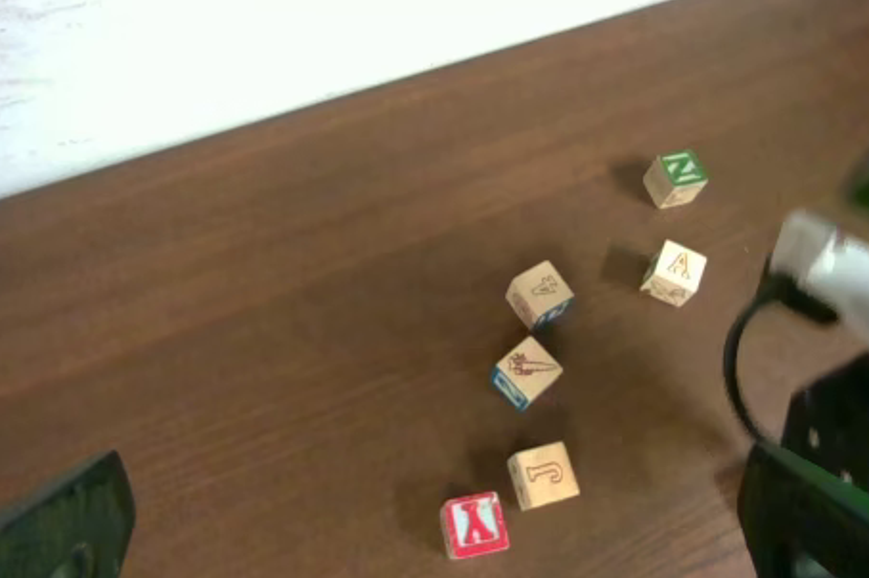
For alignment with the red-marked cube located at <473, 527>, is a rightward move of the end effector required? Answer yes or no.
yes
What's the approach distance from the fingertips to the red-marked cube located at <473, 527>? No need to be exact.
Roughly 17 cm ahead of the tips.
